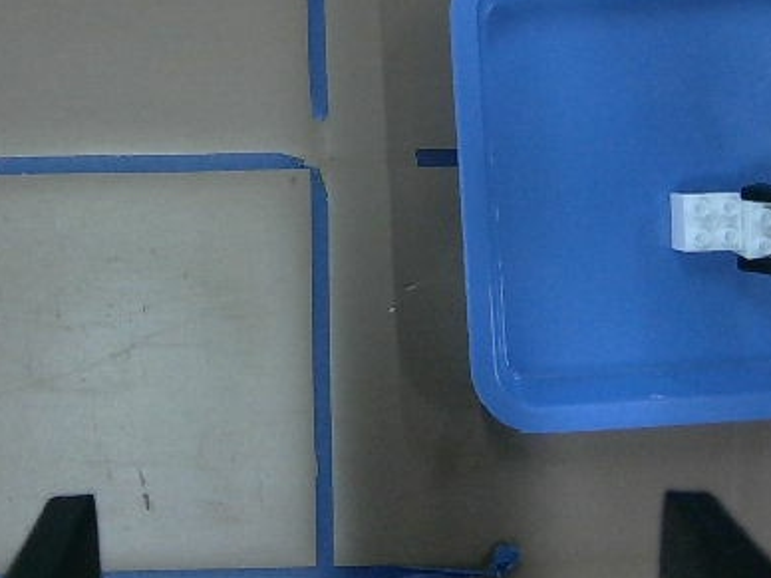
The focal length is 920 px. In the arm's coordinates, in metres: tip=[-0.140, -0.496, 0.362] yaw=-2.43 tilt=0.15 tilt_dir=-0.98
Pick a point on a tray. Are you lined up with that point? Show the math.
Tray: pixel (632, 70)
Going straight down, the gripper lands at: (329, 293)
Error right in the picture ≈ 0.177 m
Error up in the picture ≈ 0.125 m
Picture right, in the arm's axes = (cos(yaw), sin(yaw)) = (cos(-2.43), sin(-2.43)) = (-0.757, -0.653)
Picture up, in the arm's axes = (-sin(yaw), cos(yaw)) = (0.653, -0.757)
Move = error right × picture right + error up × picture up = 0.177 × (-0.757, -0.653) + 0.125 × (0.653, -0.757) = (-0.052, -0.210) m
Goal = tip + move = (-0.140, -0.496) + (-0.052, -0.210) = (-0.192, -0.706) m
Distance to move = √((-0.052)² + (-0.210)²) = 0.216 m
Lined up (within 0.02 m)? 0.216 ≥ 0.02, so no
